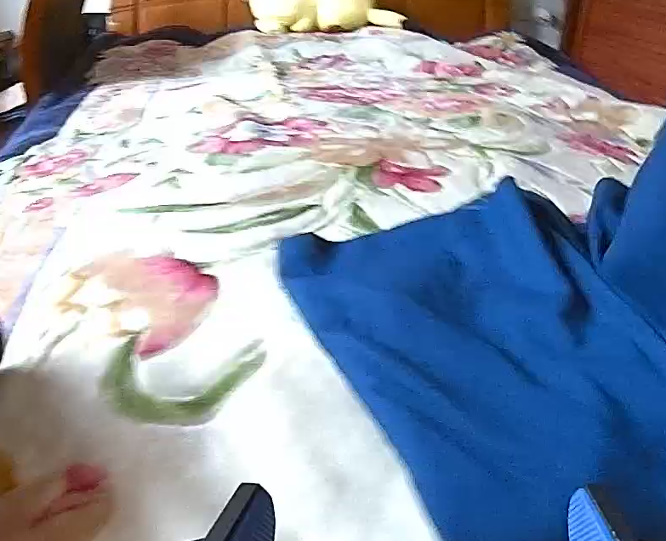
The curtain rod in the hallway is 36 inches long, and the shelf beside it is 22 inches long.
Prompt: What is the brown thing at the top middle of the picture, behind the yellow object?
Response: It is a wooden headboard.

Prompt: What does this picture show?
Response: It shows a bed with a floral cover and a blue cloth lying on it, seen from just above the tips of a gripper.

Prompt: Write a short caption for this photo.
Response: Blue fabric spread over flowery bedding in a bedroom.

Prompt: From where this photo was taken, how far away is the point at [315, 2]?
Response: Seen from the camera, the point at [315, 2] lies at a depth of 146.4cm.

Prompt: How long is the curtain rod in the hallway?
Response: 36 inches

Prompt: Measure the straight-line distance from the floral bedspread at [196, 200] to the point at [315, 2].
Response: Straight-line distance, the floral bedspread at [196, 200] to the point at [315, 2]: 120.1cm.

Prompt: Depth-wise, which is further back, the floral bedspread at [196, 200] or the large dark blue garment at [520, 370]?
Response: Comparing how far the floral bedspread at [196, 200] and the large dark blue garment at [520, 370] are from the camera, the farther is the floral bedspread.

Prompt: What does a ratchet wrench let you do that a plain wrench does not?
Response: It lets you keep turning a bolt without lifting the wrench off after each stroke.

